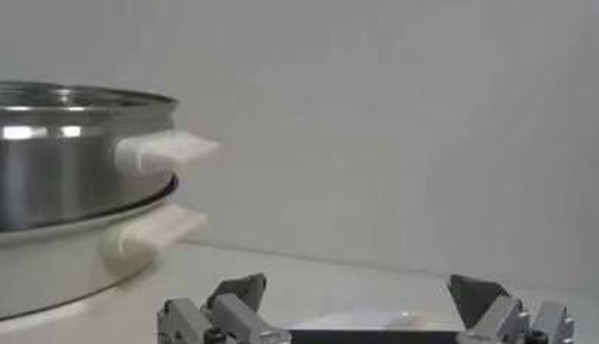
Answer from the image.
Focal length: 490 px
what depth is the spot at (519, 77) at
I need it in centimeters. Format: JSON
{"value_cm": 57.9}
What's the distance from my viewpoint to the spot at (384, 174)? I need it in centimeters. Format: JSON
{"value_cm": 63.7}
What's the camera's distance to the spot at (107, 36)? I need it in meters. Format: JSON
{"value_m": 0.688}
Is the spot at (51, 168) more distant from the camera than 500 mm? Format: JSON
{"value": false}
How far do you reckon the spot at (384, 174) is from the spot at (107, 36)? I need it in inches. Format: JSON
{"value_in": 16.7}
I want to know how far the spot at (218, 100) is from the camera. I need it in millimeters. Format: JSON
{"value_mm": 670}
